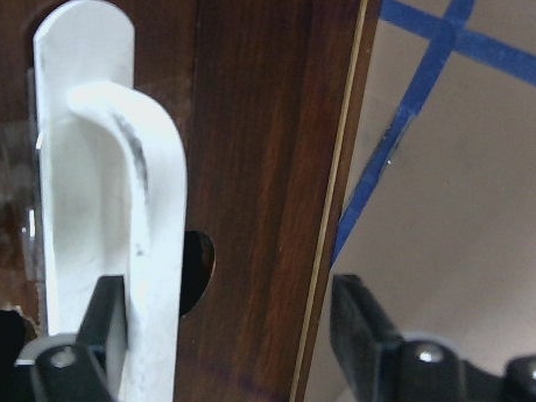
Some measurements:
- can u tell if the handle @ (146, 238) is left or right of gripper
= left
